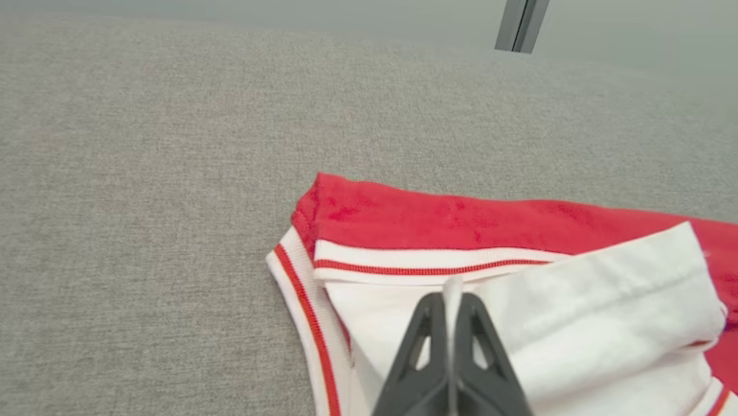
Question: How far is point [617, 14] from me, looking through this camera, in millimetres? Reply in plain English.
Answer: The range from the camera to point [617, 14] is 694 millimetres.

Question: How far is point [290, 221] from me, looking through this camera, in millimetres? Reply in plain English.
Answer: The range from the camera to point [290, 221] is 216 millimetres.

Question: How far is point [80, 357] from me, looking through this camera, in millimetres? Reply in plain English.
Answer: The range from the camera to point [80, 357] is 166 millimetres.

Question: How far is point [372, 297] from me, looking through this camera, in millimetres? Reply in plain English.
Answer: The range from the camera to point [372, 297] is 177 millimetres.

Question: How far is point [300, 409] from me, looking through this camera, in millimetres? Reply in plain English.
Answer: The range from the camera to point [300, 409] is 154 millimetres.

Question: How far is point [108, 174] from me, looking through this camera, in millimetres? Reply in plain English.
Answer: The range from the camera to point [108, 174] is 234 millimetres.

